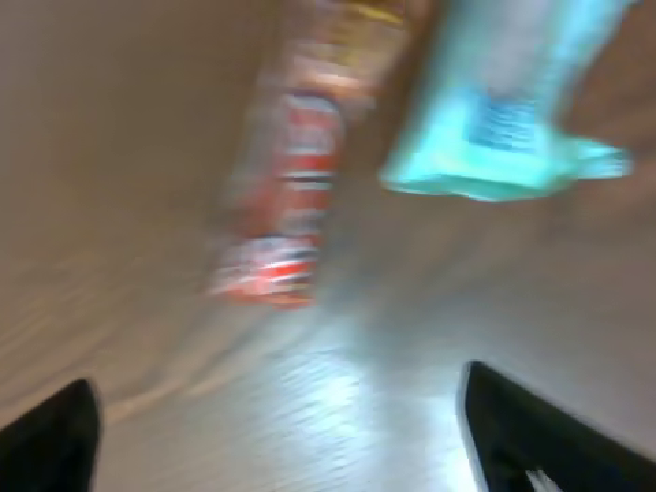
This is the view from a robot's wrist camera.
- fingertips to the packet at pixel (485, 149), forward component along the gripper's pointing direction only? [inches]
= 3.7
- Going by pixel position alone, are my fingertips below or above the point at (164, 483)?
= above
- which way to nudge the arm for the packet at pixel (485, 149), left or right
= right
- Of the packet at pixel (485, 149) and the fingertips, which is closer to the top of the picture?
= the packet at pixel (485, 149)
